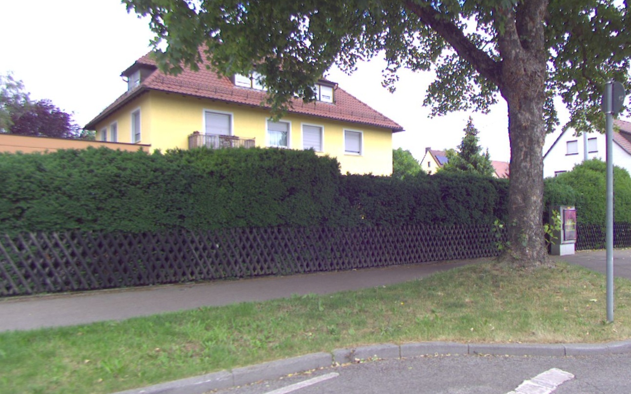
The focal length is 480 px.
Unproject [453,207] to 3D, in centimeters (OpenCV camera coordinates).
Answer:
(353, 24, 1203)

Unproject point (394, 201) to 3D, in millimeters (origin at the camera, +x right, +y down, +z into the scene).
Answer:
(1852, 113, 11156)

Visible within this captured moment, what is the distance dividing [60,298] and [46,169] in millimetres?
1922

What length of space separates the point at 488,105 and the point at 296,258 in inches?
293

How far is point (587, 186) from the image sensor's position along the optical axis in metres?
15.5

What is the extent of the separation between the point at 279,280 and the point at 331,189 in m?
2.27

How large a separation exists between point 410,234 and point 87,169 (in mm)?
6786

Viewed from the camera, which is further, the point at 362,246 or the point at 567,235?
the point at 567,235

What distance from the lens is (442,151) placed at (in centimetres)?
2762

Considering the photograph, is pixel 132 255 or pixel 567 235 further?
pixel 567 235

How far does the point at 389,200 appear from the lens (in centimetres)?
1280

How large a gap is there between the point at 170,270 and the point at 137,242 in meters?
0.71

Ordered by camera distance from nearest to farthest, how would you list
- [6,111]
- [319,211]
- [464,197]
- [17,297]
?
[17,297]
[319,211]
[464,197]
[6,111]

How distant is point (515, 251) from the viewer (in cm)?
859

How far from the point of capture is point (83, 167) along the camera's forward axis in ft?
26.7

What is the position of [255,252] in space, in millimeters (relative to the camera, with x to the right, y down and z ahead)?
(-1114, 1024, 9361)

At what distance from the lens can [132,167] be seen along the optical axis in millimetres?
8424

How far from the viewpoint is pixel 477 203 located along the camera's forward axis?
41.1 ft

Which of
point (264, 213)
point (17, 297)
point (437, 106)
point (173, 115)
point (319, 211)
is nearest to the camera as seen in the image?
point (17, 297)

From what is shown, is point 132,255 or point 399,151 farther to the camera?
point 399,151

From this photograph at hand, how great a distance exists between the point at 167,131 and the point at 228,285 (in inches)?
619

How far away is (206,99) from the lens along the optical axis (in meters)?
23.7

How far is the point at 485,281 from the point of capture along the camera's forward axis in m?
7.75
